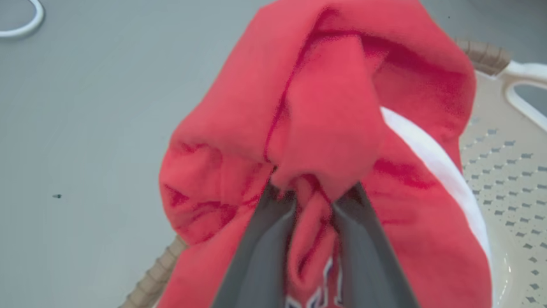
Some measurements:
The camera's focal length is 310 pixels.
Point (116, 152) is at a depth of 34 centimetres.
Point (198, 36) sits 35 centimetres from the camera.
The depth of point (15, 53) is 39 centimetres.
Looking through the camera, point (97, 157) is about 34 centimetres away.
